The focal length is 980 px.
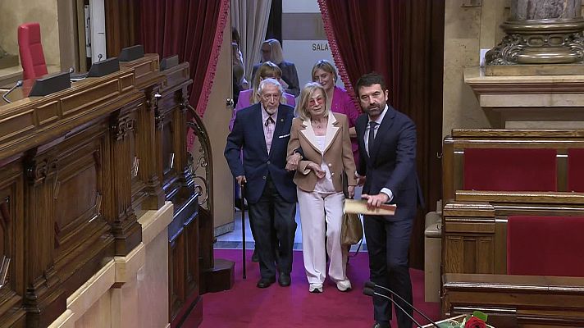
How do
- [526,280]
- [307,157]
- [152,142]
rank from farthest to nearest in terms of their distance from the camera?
[307,157]
[152,142]
[526,280]

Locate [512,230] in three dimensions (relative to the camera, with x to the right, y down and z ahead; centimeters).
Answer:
(98, 30, 437)

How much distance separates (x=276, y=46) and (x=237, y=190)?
136 centimetres

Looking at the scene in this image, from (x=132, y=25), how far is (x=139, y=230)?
3.49 meters

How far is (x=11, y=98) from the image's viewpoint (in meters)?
3.47

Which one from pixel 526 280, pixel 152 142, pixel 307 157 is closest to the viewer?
pixel 526 280

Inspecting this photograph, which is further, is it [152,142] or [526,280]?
[152,142]

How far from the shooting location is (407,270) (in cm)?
529

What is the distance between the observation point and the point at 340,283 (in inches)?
255

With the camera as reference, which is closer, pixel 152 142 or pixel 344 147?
pixel 152 142

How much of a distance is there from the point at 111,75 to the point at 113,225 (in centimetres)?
63

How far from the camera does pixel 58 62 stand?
7156 millimetres

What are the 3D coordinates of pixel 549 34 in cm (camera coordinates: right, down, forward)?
(160, -80, 609)

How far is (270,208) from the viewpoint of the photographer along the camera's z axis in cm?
660

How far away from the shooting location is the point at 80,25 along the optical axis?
7.40 metres

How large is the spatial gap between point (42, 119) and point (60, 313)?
68cm

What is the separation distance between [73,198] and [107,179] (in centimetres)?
39

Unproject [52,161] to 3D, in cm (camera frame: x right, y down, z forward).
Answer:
(-80, -1, 330)

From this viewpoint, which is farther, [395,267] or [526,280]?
[395,267]

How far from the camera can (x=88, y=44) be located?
24.4ft

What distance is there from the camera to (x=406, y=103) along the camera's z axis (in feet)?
23.2

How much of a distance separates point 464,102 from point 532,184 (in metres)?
1.43

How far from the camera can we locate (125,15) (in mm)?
7453
